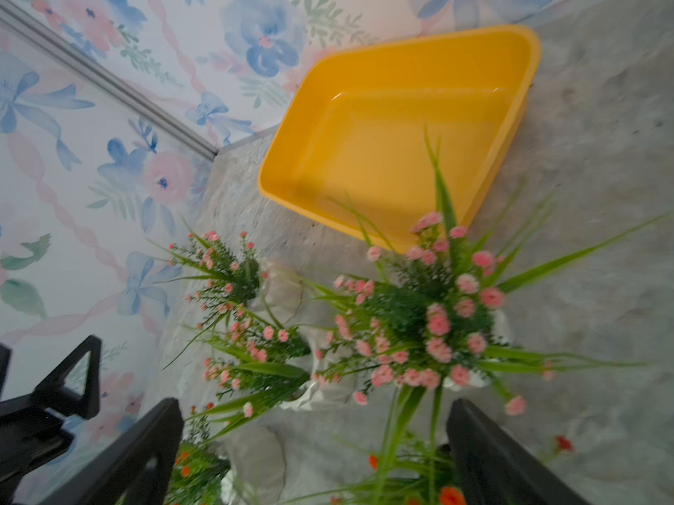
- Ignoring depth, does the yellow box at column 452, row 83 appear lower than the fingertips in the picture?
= no
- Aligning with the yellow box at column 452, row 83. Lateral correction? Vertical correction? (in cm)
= right 18.1, up 10.9
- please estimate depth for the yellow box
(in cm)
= 39.1
